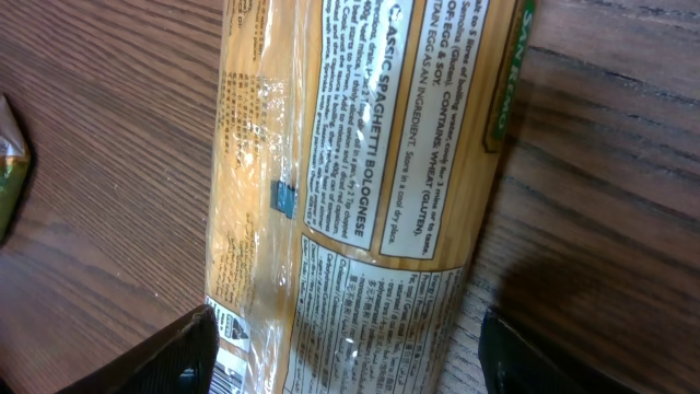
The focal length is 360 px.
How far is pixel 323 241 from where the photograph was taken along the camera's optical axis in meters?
0.08

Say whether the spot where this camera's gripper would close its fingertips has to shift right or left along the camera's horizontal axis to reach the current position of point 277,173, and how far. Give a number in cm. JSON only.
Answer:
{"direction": "left", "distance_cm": 1.8}

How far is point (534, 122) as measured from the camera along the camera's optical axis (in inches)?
3.52

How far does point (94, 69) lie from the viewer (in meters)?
0.17

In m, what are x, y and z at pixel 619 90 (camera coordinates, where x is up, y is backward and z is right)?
(0.024, -0.080, 0.062)

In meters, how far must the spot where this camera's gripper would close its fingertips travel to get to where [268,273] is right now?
0.03

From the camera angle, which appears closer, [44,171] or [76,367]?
[44,171]

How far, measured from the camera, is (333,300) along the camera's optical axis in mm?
84

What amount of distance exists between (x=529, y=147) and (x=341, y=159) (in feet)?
0.17

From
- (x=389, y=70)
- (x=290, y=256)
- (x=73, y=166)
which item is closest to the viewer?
(x=389, y=70)

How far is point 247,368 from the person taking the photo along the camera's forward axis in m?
0.11

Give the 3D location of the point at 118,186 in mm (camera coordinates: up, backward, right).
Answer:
(5, -179, -116)

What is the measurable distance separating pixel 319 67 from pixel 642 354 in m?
0.10

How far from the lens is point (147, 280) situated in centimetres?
18.2

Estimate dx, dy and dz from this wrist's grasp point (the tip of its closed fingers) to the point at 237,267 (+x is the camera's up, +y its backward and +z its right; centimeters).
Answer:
(1.3, -1.4, -3.3)

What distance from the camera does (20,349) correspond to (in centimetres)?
28.3

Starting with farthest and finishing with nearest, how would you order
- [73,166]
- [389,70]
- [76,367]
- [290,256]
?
[76,367] → [73,166] → [290,256] → [389,70]

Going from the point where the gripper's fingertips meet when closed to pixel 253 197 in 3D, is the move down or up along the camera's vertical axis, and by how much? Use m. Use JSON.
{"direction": "up", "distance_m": 0.034}

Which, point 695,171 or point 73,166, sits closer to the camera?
point 695,171

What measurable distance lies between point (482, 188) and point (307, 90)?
45mm

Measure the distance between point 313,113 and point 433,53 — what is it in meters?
0.03

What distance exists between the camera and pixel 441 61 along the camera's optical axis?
6.6 centimetres

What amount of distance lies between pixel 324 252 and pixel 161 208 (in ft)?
0.39

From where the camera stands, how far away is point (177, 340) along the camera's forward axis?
0.07 meters

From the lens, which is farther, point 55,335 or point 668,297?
point 55,335

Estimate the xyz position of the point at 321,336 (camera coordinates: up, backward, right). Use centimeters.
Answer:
(-3.5, -8.8, -0.6)

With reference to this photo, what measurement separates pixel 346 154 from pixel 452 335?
0.231 ft
